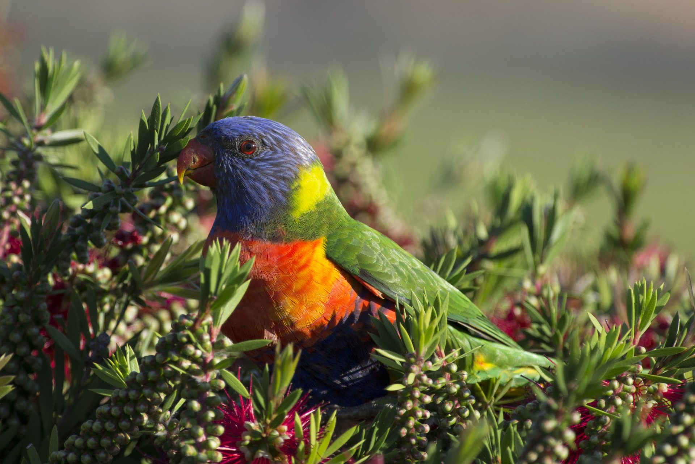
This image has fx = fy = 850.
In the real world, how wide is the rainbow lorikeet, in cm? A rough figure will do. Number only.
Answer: 7
